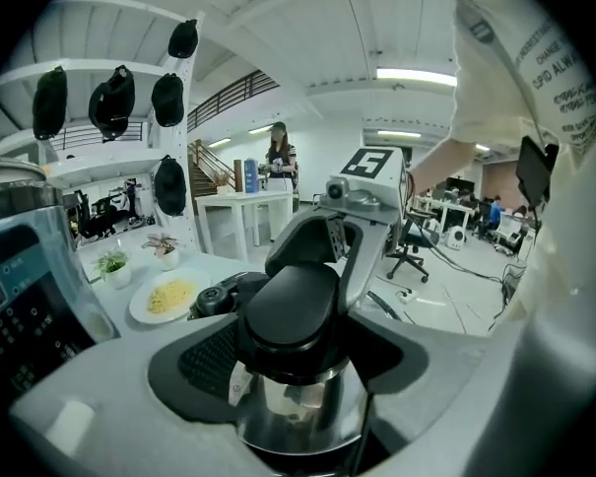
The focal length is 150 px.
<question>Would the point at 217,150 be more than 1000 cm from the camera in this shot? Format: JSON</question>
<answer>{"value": false}</answer>
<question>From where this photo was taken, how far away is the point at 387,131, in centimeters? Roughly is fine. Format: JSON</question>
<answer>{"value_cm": 325}</answer>
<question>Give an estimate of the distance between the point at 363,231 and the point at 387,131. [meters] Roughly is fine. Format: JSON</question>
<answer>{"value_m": 4.93}</answer>
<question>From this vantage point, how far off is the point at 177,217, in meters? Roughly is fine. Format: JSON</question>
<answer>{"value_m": 0.60}</answer>
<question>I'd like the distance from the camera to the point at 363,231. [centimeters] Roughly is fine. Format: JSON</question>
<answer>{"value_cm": 14}</answer>
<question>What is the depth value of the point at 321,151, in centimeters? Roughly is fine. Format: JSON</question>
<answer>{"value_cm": 380}</answer>
